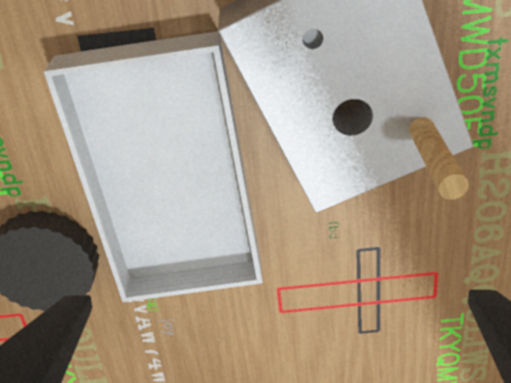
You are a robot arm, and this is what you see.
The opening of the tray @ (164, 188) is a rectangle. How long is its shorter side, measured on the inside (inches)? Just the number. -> 2.5
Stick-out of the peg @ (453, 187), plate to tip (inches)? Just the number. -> 1.8
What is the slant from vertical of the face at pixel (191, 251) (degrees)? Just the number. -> 90
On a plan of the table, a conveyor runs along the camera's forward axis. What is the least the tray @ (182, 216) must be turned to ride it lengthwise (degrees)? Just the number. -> 6
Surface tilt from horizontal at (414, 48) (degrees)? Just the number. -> 0
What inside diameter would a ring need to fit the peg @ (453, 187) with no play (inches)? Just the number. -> 0.4
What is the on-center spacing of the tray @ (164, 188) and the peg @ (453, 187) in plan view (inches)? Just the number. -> 4.3
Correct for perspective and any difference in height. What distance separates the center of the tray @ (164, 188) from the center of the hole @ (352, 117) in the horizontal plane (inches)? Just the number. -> 3.4
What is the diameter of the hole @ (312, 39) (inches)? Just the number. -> 0.3
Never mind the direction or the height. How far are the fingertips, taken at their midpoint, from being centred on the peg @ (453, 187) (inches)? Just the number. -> 2.7
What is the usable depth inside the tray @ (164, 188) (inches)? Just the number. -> 0.6
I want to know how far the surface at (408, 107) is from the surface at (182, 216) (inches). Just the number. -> 4.6
